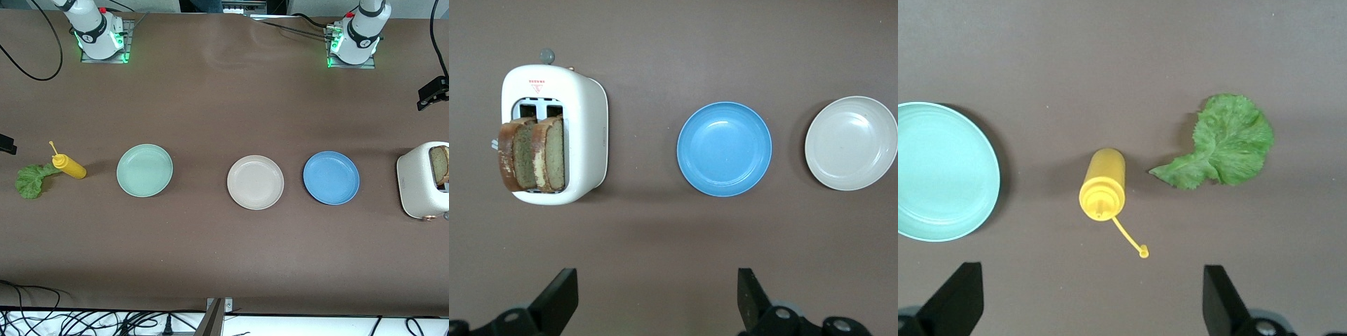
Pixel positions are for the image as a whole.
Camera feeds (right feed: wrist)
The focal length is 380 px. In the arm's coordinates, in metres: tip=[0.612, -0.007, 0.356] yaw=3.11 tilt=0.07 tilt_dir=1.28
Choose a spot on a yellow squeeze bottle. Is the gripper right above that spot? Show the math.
Yellow squeeze bottle: pixel (1104, 184)
Going straight down, the gripper lands at: (1115, 131)
Offset right in the picture ≈ -0.008 m
Offset up in the picture ≈ -0.029 m
Picture right, in the arm's axes = (cos(yaw), sin(yaw)) = (cos(3.11), sin(3.11)) = (-1.000, 0.032)
Picture up, in the arm's axes = (-sin(yaw), cos(yaw)) = (-0.032, -1.000)
Move = offset right · picture right + offset up · picture up = -0.008 · (-1.000, 0.032) + (-0.029) · (-0.032, -1.000) = (0.009, 0.029) m
Goal = tip + move = (0.612, -0.007) + (0.009, 0.029) = (0.621, 0.022) m
Distance to move = √(0.009² + 0.029²) = 0.030 m
Lined up (within 0.02 m)? 0.030 ≥ 0.02, so no
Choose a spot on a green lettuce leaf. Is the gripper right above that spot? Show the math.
Green lettuce leaf: pixel (1226, 146)
Going straight down, the gripper lands at: (1115, 131)
Offset right in the picture ≈ 0.148 m
Offset up in the picture ≈ -0.018 m
Picture right, in the arm's axes = (cos(yaw), sin(yaw)) = (cos(3.11), sin(3.11)) = (-1.000, 0.032)
Picture up, in the arm's axes = (-sin(yaw), cos(yaw)) = (-0.032, -1.000)
Move = offset right · picture right + offset up · picture up = 0.148 · (-1.000, 0.032) + (-0.018) · (-0.032, -1.000) = (-0.147, 0.023) m
Goal = tip + move = (0.612, -0.007) + (-0.147, 0.023) = (0.465, 0.016) m
Distance to move = √((-0.147)² + 0.023²) = 0.149 m
Lined up (within 0.02 m)? 0.149 ≥ 0.02, so no
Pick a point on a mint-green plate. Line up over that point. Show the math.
Mint-green plate: pixel (927, 171)
Going straight down, the gripper lands at: (1115, 131)
Offset right in the picture ≈ -0.263 m
Offset up in the picture ≈ -0.053 m
Picture right, in the arm's axes = (cos(yaw), sin(yaw)) = (cos(3.11), sin(3.11)) = (-1.000, 0.032)
Picture up, in the arm's axes = (-sin(yaw), cos(yaw)) = (-0.032, -1.000)
Move = offset right · picture right + offset up · picture up = -0.263 · (-1.000, 0.032) + (-0.053) · (-0.032, -1.000) = (0.265, 0.045) m
Goal = tip + move = (0.612, -0.007) + (0.265, 0.045) = (0.877, 0.038) m
Distance to move = √(0.265² + 0.045²) = 0.269 m
Lined up before the move (within 0.02 m)? 0.269 ≥ 0.02, so no
